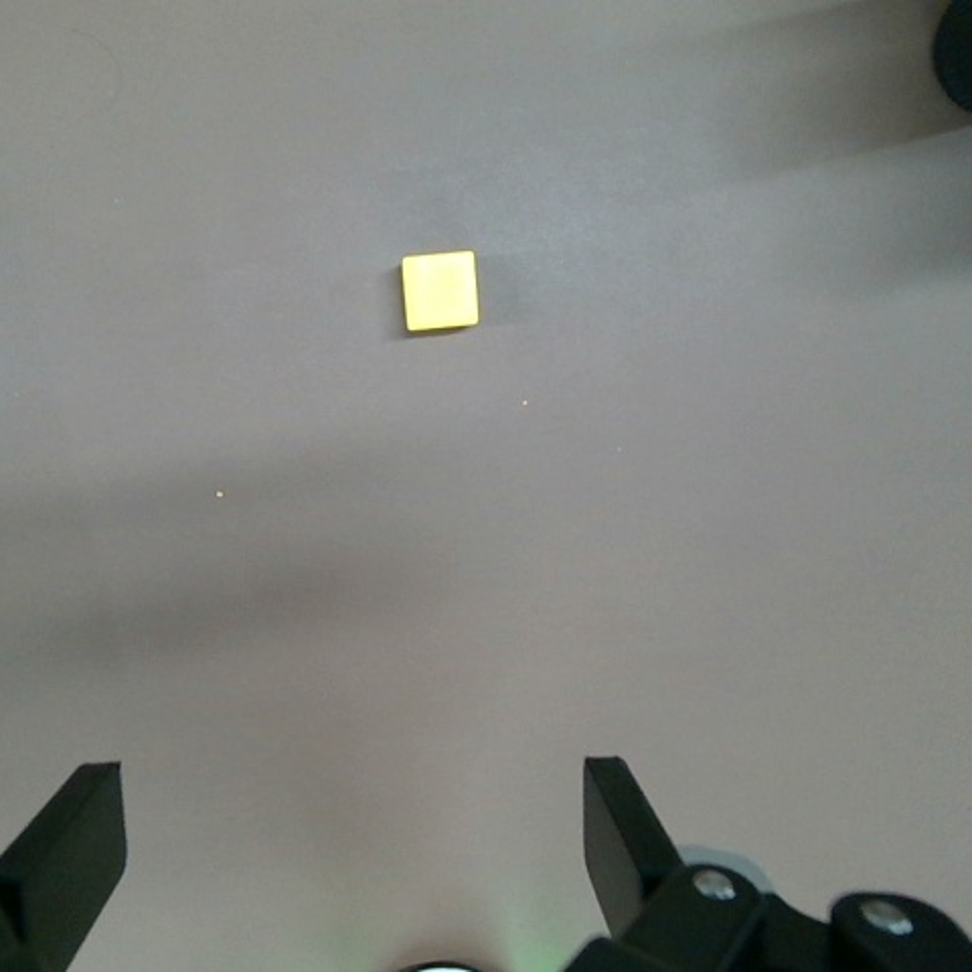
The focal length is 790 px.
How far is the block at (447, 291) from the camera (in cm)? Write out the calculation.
Real size ~ 5.5 cm
Endpoints: (401, 296), (479, 289)
Apparent size = sqrt((479 - 401)**2 + (296 - 289)**2) = 78 px
Distance from the camera = focal length * real size / apparent size = 790 * 5.5 / 78 = 55.7 cm
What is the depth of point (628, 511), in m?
0.613
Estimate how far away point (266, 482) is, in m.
0.611
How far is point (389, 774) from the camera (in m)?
0.658
